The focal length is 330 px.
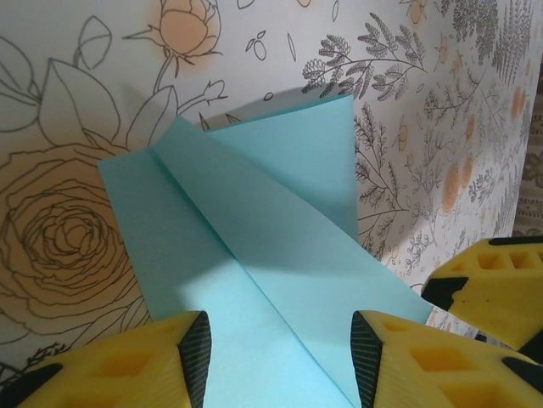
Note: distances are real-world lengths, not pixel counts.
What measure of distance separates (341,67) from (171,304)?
0.345ft

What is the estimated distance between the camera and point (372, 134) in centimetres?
15.5

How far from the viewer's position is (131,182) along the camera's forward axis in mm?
78

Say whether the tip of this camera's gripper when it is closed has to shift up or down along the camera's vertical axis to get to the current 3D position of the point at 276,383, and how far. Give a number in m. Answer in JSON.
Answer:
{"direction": "down", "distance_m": 0.038}

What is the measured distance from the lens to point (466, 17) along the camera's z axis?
0.218 m

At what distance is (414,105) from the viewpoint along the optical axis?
183 millimetres

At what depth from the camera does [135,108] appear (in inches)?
2.97

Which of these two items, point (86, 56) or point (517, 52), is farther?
point (517, 52)

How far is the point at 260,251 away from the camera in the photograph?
10.9 centimetres

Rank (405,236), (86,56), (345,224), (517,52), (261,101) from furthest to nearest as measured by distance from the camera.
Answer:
(517,52), (405,236), (345,224), (261,101), (86,56)

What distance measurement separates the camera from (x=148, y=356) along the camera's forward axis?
0.069 metres

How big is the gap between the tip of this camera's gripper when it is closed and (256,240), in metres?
0.028

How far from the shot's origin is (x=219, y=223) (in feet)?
0.322

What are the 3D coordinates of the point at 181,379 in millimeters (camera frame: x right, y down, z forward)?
(-20, 37, 70)

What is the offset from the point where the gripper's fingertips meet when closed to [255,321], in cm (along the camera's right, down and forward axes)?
(-0.8, 0.8, 2.4)

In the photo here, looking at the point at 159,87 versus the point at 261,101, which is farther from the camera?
the point at 261,101

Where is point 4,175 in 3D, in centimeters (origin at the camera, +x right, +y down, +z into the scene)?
(-5.0, -0.5, 6.1)

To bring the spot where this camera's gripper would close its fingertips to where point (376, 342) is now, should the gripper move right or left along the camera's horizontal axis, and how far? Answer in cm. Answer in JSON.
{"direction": "right", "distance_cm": 2.1}

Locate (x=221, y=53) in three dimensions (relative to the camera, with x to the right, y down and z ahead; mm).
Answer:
(-14, -41, 89)

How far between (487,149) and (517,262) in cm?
21.3

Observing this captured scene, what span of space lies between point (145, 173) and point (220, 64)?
3.6 centimetres

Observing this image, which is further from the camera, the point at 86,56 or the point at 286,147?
the point at 286,147

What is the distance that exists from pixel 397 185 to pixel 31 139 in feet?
0.551

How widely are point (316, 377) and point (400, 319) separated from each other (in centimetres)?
9.1

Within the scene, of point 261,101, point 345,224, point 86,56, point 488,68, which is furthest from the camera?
point 488,68

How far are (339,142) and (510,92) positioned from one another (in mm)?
331

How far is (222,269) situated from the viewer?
10.3cm
